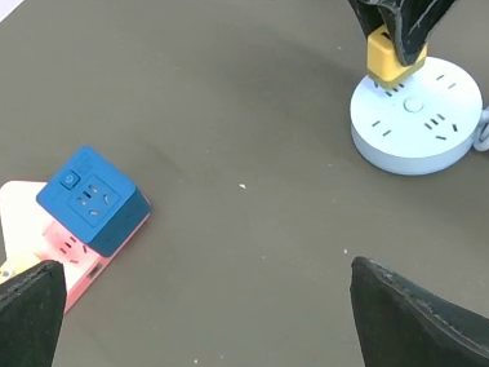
If the gripper was sweeping rightward in the camera view to line up with the blue cube plug near 90,198 and stopped now, which describes its error, stopped short or overshot?
overshot
Looking at a see-through print of this image from behind, is the pink power strip near 31,230 to the left or right of the yellow plug near 386,70?
right
Could the gripper sweep through the whole right half of the photo and hit the yellow plug near 386,70?
yes
If you crop this photo from the top edge downward, is the yellow plug near 386,70 the last of the two to be cut away, compared with the blue cube plug near 90,198?
no
